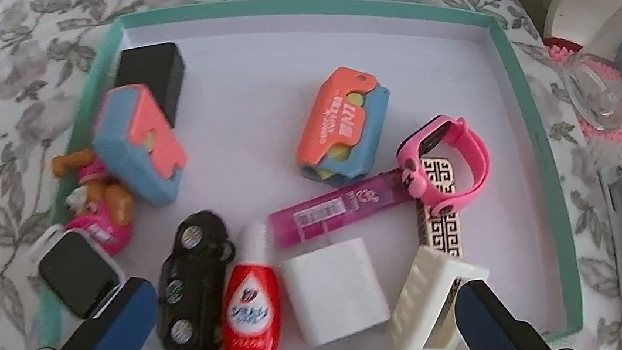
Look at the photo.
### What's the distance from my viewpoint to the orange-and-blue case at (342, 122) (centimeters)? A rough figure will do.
20 cm, roughly.

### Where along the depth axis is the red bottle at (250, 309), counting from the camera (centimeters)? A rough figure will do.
Somewhere near 16 cm.

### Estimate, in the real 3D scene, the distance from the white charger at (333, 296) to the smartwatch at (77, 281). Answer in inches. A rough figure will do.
It's about 5 in.

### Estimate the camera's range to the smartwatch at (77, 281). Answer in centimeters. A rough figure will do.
13 cm from the camera.

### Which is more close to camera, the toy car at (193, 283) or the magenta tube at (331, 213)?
The toy car is nearer the lens.

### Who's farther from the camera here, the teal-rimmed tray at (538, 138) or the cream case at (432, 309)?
The teal-rimmed tray.

